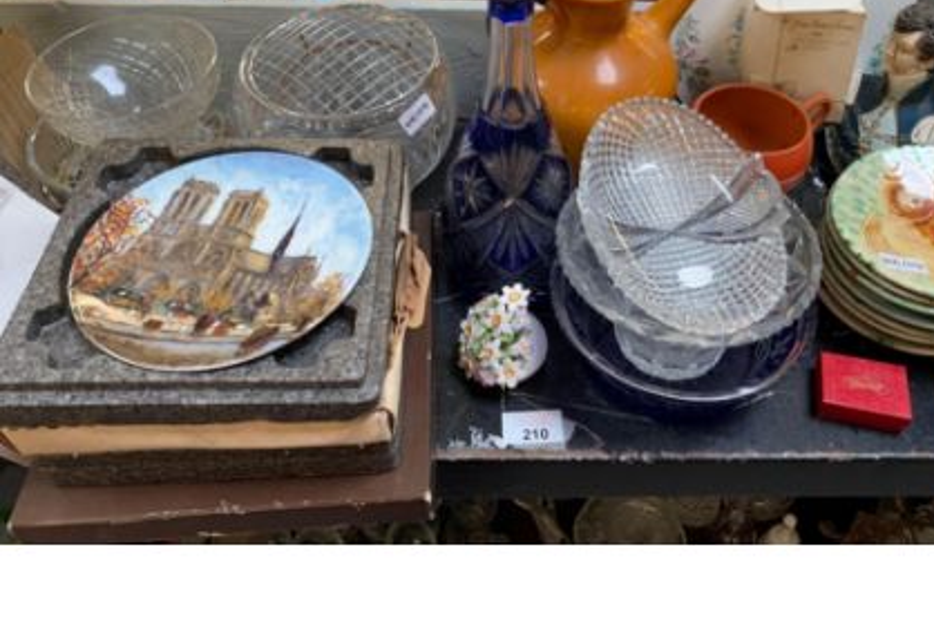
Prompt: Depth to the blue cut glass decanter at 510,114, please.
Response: I'd say 955 millimeters.

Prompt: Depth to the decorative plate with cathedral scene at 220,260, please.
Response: I'd say 881 millimeters.

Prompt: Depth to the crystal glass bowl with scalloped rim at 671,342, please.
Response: I'd say 898 millimeters.

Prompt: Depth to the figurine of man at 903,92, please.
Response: I'd say 1087 millimeters.

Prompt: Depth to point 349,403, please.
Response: I'd say 805 millimeters.

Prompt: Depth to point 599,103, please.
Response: I'd say 1006 millimeters.

